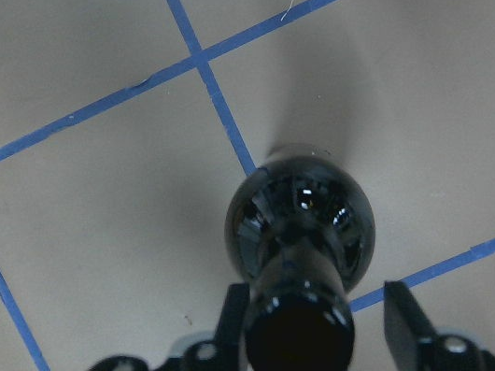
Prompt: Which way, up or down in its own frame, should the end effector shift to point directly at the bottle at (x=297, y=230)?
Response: Up.

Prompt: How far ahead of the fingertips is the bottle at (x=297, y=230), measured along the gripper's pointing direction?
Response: 0.012 metres.

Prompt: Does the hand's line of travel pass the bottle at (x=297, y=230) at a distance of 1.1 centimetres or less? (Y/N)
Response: N.

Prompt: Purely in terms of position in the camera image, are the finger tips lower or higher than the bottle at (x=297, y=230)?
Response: Lower.

